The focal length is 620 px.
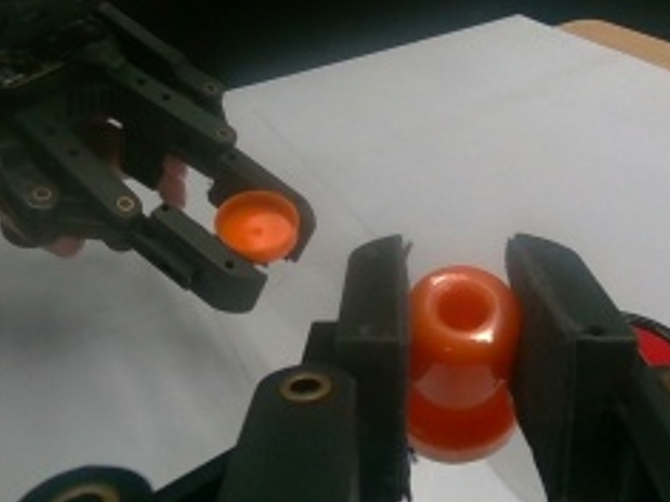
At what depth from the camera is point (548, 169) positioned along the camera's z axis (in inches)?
14.45

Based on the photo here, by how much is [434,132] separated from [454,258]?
14.0 cm

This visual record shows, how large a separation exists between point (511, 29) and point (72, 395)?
0.477 metres

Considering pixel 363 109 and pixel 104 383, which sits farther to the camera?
pixel 363 109

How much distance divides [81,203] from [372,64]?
1.257 ft

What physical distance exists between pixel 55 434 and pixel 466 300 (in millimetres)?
225

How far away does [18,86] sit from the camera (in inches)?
7.78

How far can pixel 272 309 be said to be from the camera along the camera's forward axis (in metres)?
0.299

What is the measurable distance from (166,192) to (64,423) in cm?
10.3

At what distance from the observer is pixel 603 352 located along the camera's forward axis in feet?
0.211

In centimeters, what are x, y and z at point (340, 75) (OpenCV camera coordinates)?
(0.6, -14.6, 51.8)

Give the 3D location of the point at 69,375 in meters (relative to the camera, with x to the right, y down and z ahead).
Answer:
(-0.114, 0.054, 0.284)

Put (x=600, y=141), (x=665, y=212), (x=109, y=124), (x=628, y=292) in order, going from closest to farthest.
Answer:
(x=109, y=124) → (x=628, y=292) → (x=665, y=212) → (x=600, y=141)

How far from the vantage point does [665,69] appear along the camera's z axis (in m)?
0.459

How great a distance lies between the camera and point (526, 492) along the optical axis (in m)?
0.204

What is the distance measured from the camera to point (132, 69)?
0.225 metres

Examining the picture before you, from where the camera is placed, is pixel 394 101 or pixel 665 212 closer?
pixel 665 212

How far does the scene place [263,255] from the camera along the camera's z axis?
7.90 inches

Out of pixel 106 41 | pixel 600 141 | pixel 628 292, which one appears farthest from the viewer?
pixel 600 141

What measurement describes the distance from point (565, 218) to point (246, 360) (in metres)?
0.183

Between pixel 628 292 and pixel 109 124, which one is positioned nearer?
pixel 109 124

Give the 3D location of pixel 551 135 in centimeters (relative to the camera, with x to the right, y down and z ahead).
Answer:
(14.5, -7.7, 40.0)

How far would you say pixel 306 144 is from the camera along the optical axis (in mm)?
432
